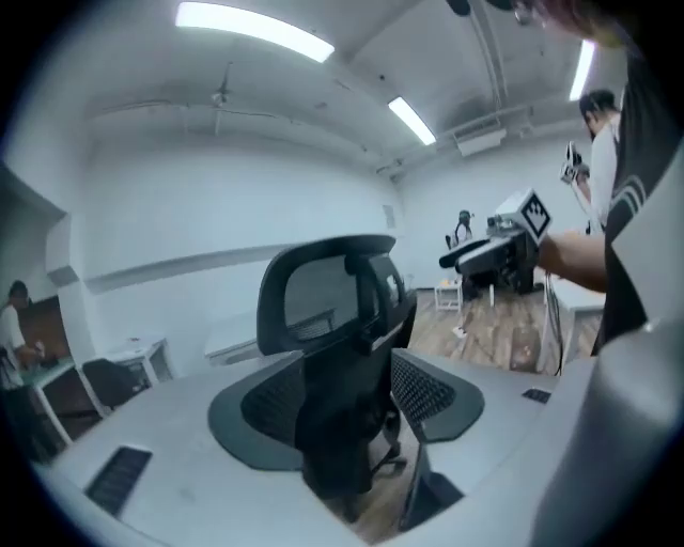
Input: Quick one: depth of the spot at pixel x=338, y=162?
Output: Approximately 8.3ft
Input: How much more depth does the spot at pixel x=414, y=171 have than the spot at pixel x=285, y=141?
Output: Approximately 4.8ft
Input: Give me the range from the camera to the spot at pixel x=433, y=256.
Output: Approximately 11.5ft
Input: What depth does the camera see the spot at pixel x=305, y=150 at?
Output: Approximately 6.9ft
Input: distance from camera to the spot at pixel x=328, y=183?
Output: Approximately 7.7ft
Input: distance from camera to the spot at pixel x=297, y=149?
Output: Approximately 6.6ft
